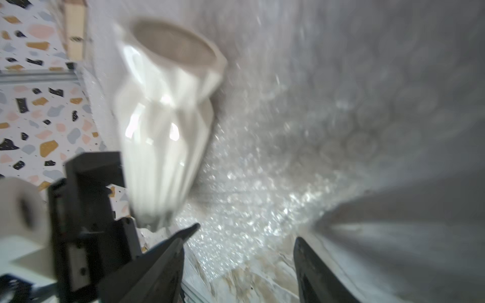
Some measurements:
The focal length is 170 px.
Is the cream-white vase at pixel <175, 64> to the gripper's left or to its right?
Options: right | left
left
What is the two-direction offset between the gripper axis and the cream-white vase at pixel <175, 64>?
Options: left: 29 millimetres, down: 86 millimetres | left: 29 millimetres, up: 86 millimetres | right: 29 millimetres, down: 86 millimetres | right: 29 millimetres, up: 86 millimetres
left: 29 millimetres, up: 86 millimetres
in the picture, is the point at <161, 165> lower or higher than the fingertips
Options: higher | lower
higher
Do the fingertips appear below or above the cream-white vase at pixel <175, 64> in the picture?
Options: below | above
below
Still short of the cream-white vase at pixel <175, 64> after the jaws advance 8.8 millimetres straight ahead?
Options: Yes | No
Yes
